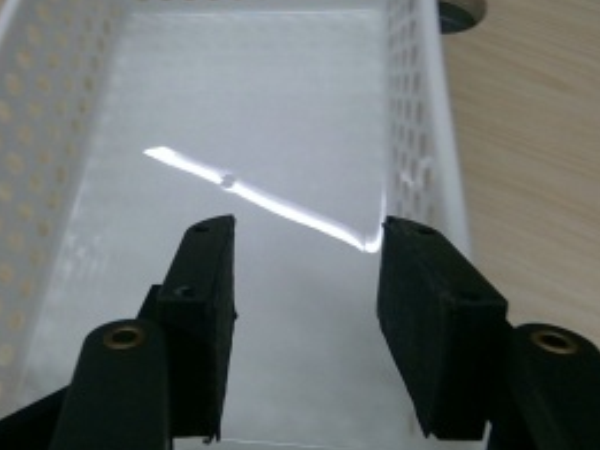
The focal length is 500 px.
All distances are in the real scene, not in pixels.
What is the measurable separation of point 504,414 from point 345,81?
0.219 m

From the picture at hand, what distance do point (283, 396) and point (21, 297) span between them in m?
0.114

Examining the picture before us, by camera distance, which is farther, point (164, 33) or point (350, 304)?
point (164, 33)

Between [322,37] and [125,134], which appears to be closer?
[125,134]

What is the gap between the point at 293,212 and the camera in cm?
23.0

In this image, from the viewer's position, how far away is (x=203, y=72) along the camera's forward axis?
0.272 metres

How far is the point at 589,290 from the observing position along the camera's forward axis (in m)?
0.211

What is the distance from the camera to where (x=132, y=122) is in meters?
0.256

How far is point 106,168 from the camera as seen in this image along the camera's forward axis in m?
0.242

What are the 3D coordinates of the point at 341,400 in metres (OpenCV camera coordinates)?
(0.015, 0.067, 0.194)

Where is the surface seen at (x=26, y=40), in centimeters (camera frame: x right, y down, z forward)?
(-11.5, -7.8, 19.9)

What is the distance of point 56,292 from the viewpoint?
0.213 meters

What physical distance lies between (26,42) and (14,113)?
33mm

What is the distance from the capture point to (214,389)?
75mm

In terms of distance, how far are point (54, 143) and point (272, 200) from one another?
0.339ft

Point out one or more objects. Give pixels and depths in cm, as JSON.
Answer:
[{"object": "basket", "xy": [256, 115], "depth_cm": 25.7}]

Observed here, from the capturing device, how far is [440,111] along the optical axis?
171 millimetres

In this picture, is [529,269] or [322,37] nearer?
[529,269]
